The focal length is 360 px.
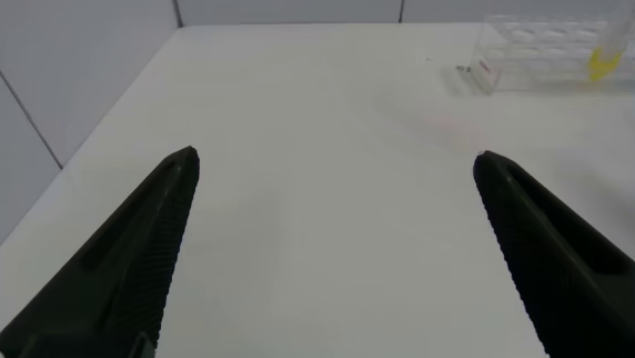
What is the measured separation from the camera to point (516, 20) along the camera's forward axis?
20.06 inches

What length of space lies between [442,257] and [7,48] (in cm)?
39.0

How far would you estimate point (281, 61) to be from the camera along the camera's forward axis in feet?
1.679

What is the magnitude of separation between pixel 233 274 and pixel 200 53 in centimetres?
39.1

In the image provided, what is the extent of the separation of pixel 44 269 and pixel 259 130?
8.98 inches

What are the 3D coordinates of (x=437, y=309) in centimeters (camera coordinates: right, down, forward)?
(8.1, 8.8, 24.7)

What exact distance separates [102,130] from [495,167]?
416 mm

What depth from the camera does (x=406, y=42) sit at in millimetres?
558

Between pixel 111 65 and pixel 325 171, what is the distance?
0.304 metres

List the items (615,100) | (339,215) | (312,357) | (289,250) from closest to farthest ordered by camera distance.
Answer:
(312,357) < (289,250) < (339,215) < (615,100)

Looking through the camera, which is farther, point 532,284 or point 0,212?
point 0,212

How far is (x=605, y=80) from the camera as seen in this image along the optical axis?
46.8cm

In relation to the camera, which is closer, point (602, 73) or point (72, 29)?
point (72, 29)

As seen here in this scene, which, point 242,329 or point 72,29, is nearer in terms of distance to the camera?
point 242,329

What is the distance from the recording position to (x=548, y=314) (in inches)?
3.27

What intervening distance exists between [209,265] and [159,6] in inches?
18.25

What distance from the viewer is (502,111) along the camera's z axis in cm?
42.1

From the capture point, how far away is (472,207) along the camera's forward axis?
0.313m

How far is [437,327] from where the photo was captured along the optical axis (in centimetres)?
23.8

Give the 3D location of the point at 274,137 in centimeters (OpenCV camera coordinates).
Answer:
(-4.6, -4.5, 38.3)

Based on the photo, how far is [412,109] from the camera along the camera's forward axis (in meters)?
0.422

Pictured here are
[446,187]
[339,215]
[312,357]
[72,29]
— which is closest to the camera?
[312,357]

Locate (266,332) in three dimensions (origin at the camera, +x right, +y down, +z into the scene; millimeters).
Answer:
(-33, 100, 234)
